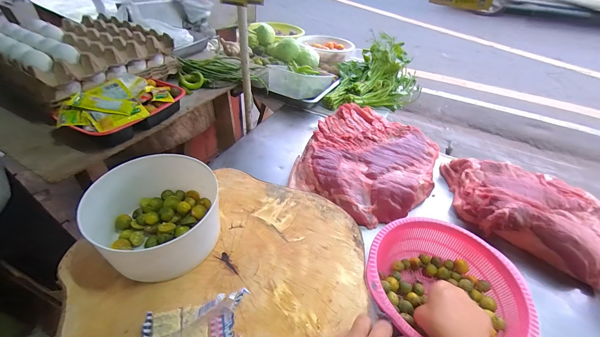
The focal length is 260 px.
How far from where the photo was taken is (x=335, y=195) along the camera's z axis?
0.60 m

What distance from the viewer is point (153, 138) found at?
0.61 meters

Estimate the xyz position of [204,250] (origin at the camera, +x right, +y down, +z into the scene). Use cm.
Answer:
(-13.7, 11.8, 37.7)

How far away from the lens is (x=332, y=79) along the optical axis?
3.206ft

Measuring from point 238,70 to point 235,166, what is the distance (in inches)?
11.24

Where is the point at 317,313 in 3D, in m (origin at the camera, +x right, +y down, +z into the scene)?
(0.024, 0.198, 0.356)

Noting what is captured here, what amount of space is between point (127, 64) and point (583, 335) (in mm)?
1032

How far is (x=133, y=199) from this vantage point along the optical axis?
0.42 m

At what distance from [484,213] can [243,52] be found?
67.1 centimetres

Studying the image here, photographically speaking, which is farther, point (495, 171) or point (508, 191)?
point (495, 171)

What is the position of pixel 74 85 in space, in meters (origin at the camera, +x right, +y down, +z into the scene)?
(-0.435, -0.160, 0.505)

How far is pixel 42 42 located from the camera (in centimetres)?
53.2

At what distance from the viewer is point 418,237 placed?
0.53 metres

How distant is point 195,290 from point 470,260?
0.48 meters

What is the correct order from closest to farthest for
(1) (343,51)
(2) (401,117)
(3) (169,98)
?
(3) (169,98) < (1) (343,51) < (2) (401,117)

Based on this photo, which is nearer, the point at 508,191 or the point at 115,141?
the point at 115,141

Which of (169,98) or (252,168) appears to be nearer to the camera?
(169,98)

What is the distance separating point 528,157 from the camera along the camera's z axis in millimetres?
1999

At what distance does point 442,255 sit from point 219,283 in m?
0.42

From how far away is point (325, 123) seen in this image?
0.76m

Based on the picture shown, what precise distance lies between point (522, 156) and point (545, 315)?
80.11 inches

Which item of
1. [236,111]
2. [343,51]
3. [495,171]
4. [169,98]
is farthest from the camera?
[343,51]

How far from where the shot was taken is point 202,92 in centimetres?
67.0
